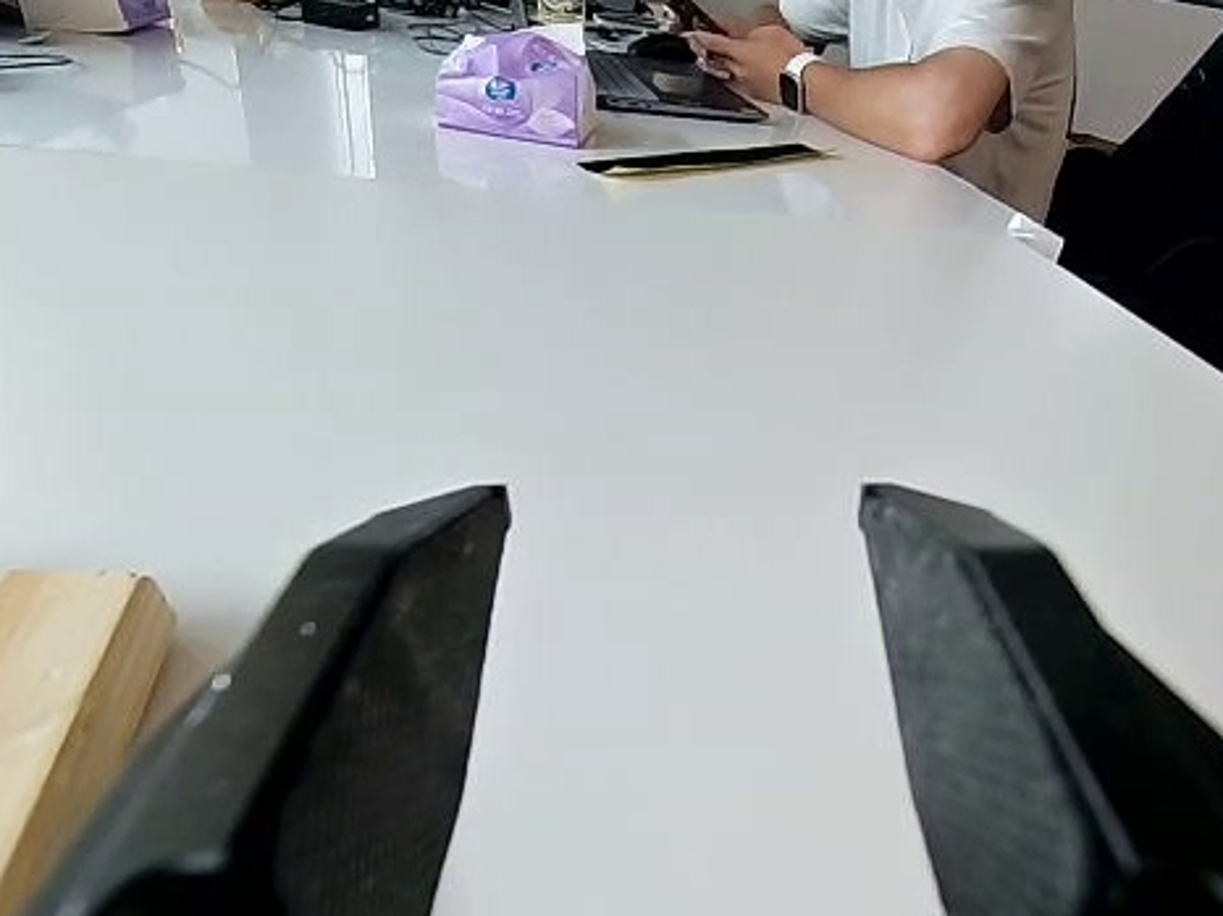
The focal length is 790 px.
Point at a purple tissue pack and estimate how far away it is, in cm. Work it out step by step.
Pixel: (515, 82)
Edges: (438, 74), (591, 93)
Size in pixels = sqrt((591 - 438)^2 + (93 - 74)^2) = 154 px
True size ≈ 12.1 cm
Depth = focal length * true size / size in pixels = 790 * 12.1 / 154 = 62.1 cm
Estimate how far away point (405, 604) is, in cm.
7.2
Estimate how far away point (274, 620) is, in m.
0.066
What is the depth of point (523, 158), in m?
0.591
